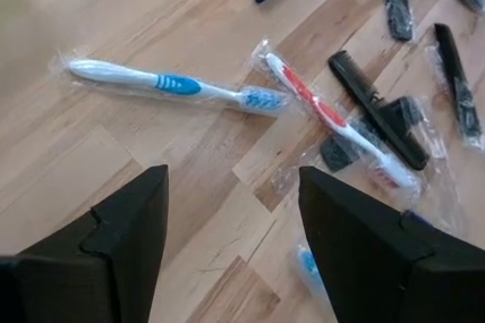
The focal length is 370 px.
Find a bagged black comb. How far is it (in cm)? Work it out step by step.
Location: (384, 120)
Edge pixels: (333, 55), (422, 168)
Apparent size = sqrt((422 - 333)^2 + (168 - 55)^2) = 144 px
Actual size ≈ 12.7 cm
Distance from the camera = focal length * actual size / apparent size = 370 * 12.7 / 144 = 32.6 cm
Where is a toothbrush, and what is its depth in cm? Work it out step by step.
Location: (256, 100)
Edge pixels: (69, 68), (286, 105)
Apparent size = sqrt((286 - 69)^2 + (105 - 68)^2) = 220 px
Actual size ≈ 16.2 cm
Distance from the camera = focal length * actual size / apparent size = 370 * 16.2 / 220 = 27.2 cm
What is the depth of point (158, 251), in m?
0.092
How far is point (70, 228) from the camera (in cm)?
6.8
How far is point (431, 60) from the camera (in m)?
0.383
